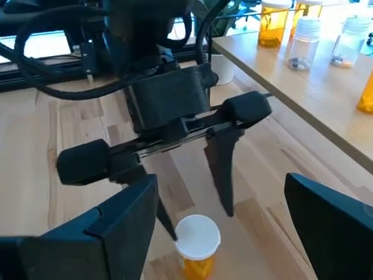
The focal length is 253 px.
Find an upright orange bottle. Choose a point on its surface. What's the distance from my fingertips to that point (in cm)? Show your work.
Where the fingertips would meet: at (225, 183), depth ≈ 10.9 cm
Upright orange bottle: at (197, 247), depth ≈ 23.7 cm
Forward = object depth − fingertip depth = 23.7 − 10.9 = 12.8 cm
Right of the fingertips ≈ -1.5 cm
Down from the fingertips ≈ 8.3 cm
Total distance = √(forward² + right² + down²) = √(12.8² + (-1.5)² + 8.3²) = 15.3 cm
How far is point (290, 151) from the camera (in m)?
0.433
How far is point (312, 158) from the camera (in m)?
0.421
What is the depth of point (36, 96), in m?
0.557
